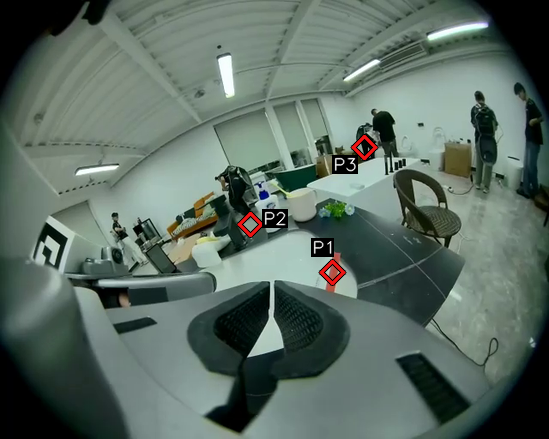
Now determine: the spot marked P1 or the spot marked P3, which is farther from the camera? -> spot marked P3
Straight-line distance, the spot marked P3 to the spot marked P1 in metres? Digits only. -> 4.18
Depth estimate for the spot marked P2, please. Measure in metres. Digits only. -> 2.56
